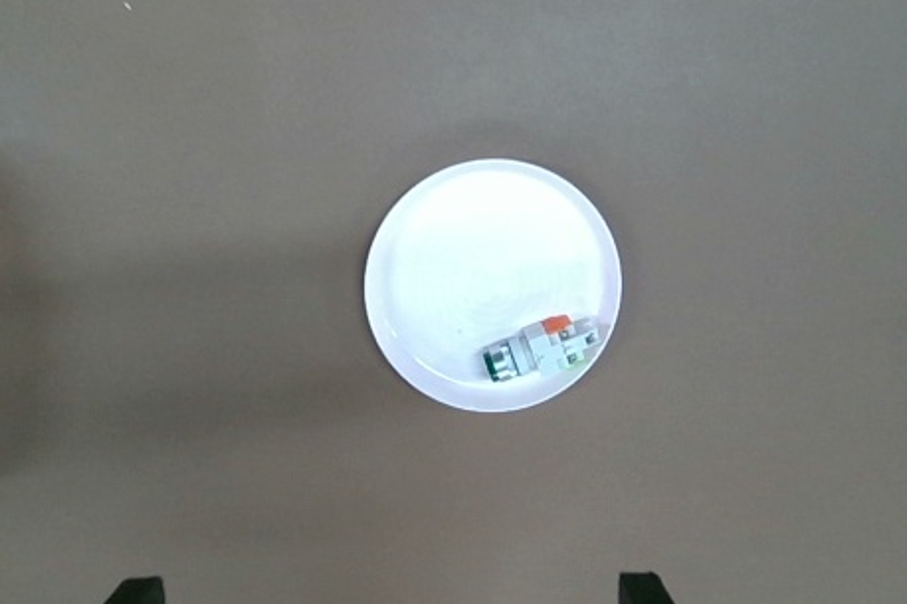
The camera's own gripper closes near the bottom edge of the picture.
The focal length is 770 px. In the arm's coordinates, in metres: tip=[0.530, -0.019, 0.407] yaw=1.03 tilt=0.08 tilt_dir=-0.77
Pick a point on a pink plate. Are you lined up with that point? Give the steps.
Pink plate: pixel (460, 258)
Where the gripper would land: (434, 282)
Offset right in the image ≈ 0.019 m
Offset up in the image ≈ 0.017 m
Image right, in the arm's axes = (cos(yaw), sin(yaw)) = (cos(1.03), sin(1.03)) = (0.515, 0.857)
Image up, in the arm's axes = (-sin(yaw), cos(yaw)) = (-0.857, 0.515)
Move = offset right · image right + offset up · image up = 0.019 · (0.515, 0.857) + 0.017 · (-0.857, 0.515) = (-0.005, 0.025) m
Target = tip + move = (0.530, -0.019) + (-0.005, 0.025) = (0.525, 0.006) m
Distance to move = √((-0.005)² + 0.025²) = 0.025 m
Lined up (within 0.02 m)? 0.025 ≥ 0.02, so no
